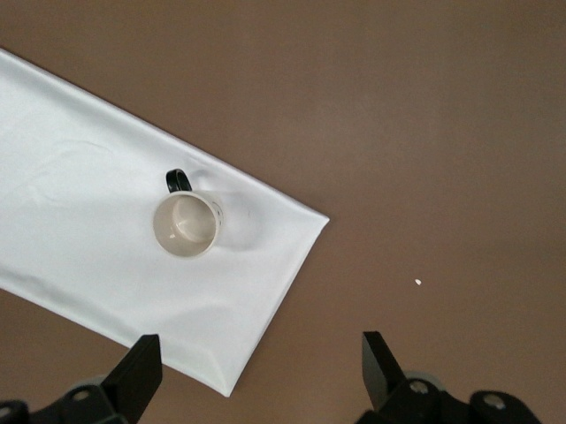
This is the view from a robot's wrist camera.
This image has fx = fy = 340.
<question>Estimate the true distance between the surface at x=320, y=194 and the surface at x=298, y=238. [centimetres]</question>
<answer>approximately 8.0 cm</answer>
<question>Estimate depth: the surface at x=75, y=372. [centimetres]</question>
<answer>approximately 58.2 cm</answer>
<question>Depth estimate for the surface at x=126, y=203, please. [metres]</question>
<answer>approximately 0.546 m</answer>
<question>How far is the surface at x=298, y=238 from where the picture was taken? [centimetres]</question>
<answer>approximately 55.5 cm</answer>
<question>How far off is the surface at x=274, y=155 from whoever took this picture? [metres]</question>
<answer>approximately 0.543 m</answer>
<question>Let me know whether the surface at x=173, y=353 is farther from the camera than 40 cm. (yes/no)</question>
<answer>yes</answer>
